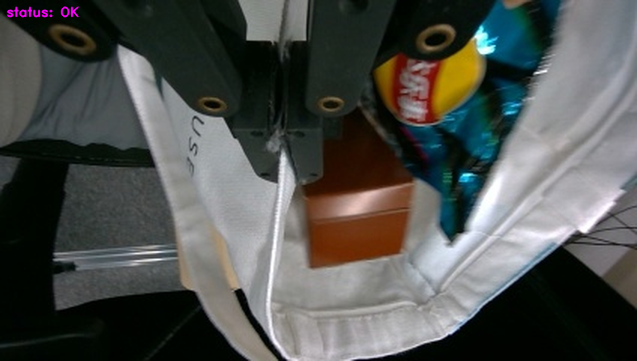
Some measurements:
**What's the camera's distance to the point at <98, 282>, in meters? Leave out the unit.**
1.23

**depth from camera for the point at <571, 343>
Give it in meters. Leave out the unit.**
1.03

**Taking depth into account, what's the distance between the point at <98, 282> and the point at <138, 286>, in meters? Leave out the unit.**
0.14

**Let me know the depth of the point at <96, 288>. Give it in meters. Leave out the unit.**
1.25

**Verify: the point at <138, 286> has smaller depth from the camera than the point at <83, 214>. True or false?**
false

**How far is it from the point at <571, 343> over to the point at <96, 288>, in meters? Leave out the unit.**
1.67

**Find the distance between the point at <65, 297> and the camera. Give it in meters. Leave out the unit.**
1.23

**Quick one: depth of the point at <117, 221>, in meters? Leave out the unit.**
1.12

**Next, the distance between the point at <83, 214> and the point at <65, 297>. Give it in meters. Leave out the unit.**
0.42

